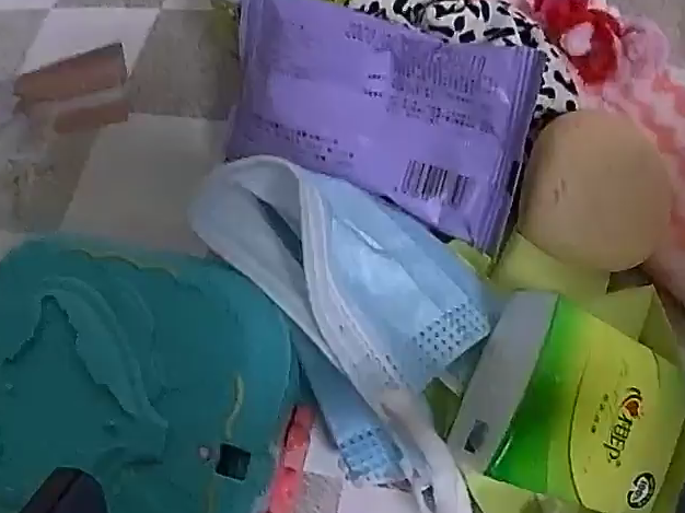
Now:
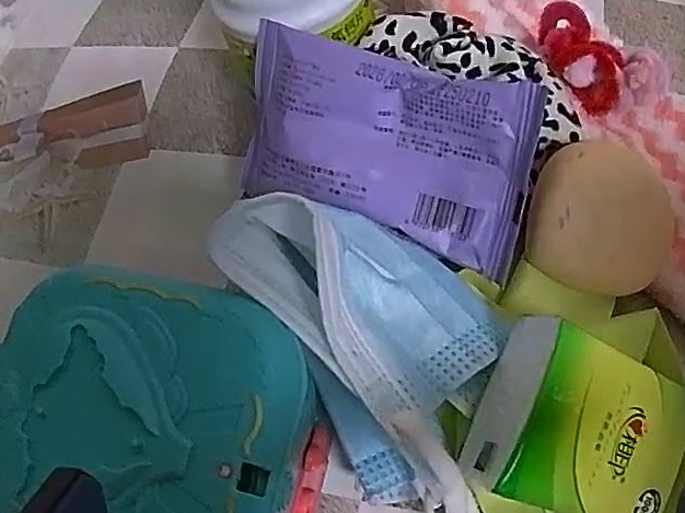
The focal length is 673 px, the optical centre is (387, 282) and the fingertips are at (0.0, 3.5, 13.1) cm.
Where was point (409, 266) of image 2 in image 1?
[399, 236]
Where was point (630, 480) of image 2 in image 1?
[625, 463]
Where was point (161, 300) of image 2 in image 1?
[137, 270]
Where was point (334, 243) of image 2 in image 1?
[321, 211]
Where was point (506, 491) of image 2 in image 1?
[498, 474]
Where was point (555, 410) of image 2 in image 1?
[551, 391]
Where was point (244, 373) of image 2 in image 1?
[225, 349]
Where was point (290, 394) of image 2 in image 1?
[273, 371]
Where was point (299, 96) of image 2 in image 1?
[285, 58]
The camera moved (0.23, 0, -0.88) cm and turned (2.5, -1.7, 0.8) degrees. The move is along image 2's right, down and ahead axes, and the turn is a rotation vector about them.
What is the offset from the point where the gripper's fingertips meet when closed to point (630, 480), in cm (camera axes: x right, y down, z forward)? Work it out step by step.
Match in image 1: (625, 463)
Lens distortion: too large to triangulate
Estimated depth ≈ 17.3 cm
Right of the camera ≈ 6.8 cm
Down from the camera ≈ 5.5 cm
From the fingertips = (right, down, depth) − fingertips = (6.8, 5.5, 17.3) − (0.0, 3.5, 13.1) = (6.8, 2.0, 4.2) cm
Between the fingers? no
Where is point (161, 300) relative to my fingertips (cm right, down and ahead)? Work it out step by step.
Match in image 1: (137, 270)
Lens distortion: small
Corrected for the turn = (137, 270) rotated by (-2.5, 1.7, -0.8) degrees = (159, 303)
Parallax in y = 303 − 300 = 3 px, too small to triangulate
Estimated depth ≈ 14.9 cm
Right of the camera ≈ -5.2 cm
Down from the camera ≈ 0.4 cm
From the fingertips = (right, down, depth) − fingertips = (-5.2, 0.4, 14.9) − (0.0, 3.5, 13.1) = (-5.2, -3.1, 1.8) cm
Between the fingers? no
